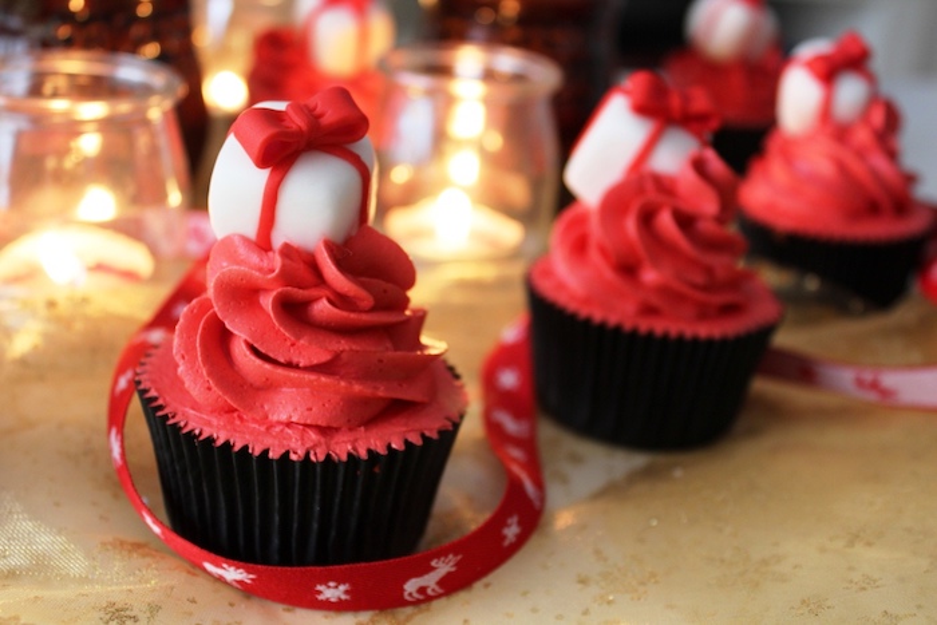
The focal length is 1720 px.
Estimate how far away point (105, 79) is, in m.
0.456
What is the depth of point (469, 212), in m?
0.544
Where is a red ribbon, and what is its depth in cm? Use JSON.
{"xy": [388, 572], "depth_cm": 36.7}
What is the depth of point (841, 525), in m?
0.411
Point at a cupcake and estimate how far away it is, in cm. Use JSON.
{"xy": [301, 360], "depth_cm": 36.0}
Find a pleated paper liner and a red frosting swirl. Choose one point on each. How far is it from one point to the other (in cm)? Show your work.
Pleated paper liner: at (296, 497), depth ≈ 36.7 cm
Red frosting swirl: at (305, 333), depth ≈ 35.9 cm
Offset in the image plane ≈ 3.5 cm
Depth offset = 36.7 - 35.9 = 0.8 cm
Straight-line distance = √(offset in the image plane² + depth offset²) = √(3.5² + 0.8²) = 3.6 cm
